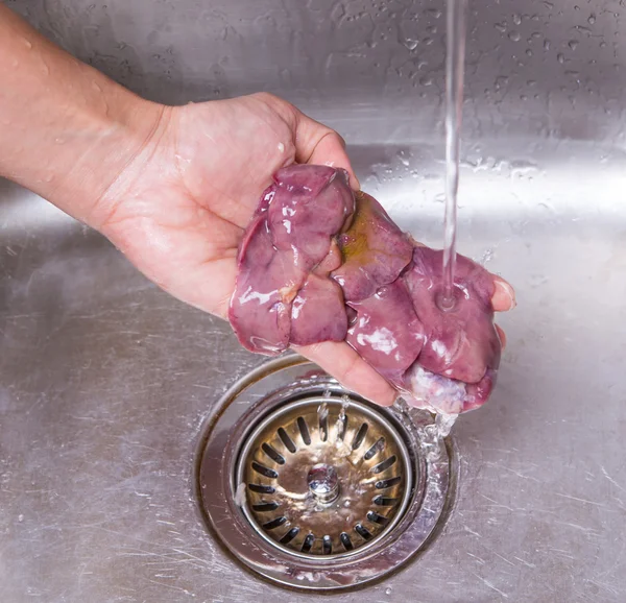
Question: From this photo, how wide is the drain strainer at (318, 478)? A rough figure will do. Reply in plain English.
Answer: To fit around the drain strainer at (318, 478), the fingers should spread 11 cm.

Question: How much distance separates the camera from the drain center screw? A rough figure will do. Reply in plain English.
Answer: The camera is separated from the drain center screw by 52 cm.

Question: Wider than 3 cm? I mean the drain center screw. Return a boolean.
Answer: False

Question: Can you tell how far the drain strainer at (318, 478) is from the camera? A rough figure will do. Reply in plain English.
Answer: The range from the camera to the drain strainer at (318, 478) is 52 cm.

